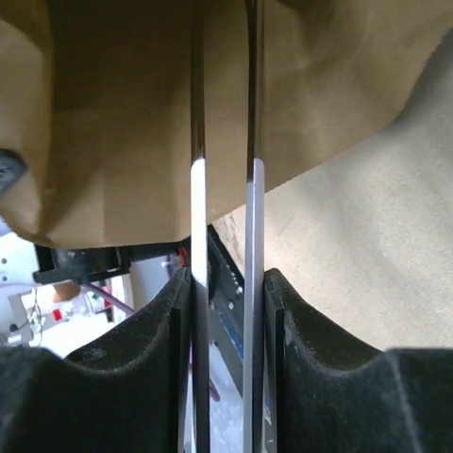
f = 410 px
The brown paper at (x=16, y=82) sits on which side of the fingers, left or right? Answer in JSON. Answer: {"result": "left"}
What is the projected distance from the fingertips to the brown paper along the approach direction? Use inches. Answer in JSON. Answer: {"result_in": 2.2}
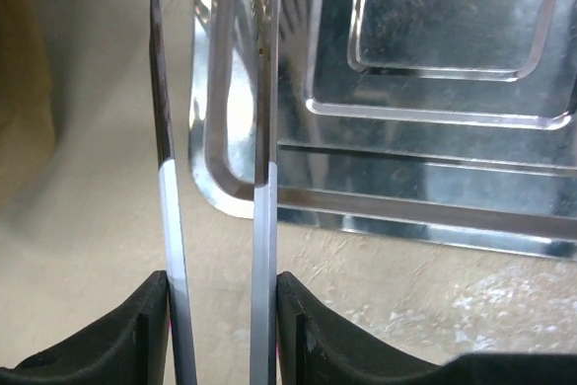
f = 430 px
The metal tray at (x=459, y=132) sits on which side of the fingers, left or right? Answer in JSON. Answer: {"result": "right"}
What is the projected distance from the fingertips to the metal tray along the approach direction? Use inches. Answer in JSON. Answer: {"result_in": 3.8}
